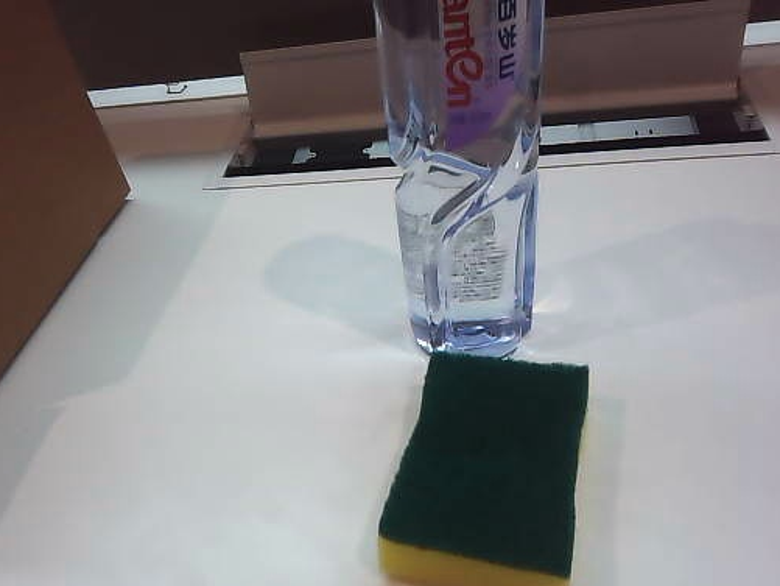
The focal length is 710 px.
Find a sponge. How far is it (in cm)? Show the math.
Pixel: (478, 510)
Opposite edges: (398, 473), (573, 489)
Size in the image = sqrt((573 - 398)**2 + (489 - 473)**2) = 176 px
True size ~ 6.6 cm
Depth = focal length * true size / size in the image = 710 * 6.6 / 176 = 26.6 cm
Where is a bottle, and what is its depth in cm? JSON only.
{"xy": [461, 61], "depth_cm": 24.6}
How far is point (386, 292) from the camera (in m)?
0.408
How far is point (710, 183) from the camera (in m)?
0.429
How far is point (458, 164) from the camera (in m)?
0.276
